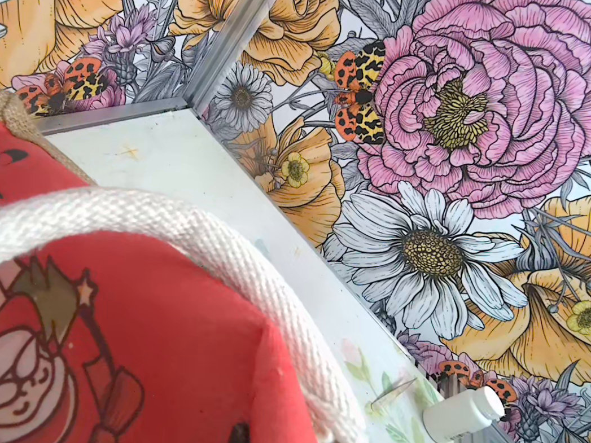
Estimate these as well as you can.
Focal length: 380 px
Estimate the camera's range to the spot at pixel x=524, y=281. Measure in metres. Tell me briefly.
It's roughly 0.691 metres from the lens.
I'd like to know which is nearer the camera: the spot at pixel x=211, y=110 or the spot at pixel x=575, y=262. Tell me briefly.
The spot at pixel x=575, y=262 is closer to the camera.
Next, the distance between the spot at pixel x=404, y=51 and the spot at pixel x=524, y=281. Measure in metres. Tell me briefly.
0.418 metres
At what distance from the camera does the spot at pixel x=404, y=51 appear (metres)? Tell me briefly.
Estimated at 0.637 metres.
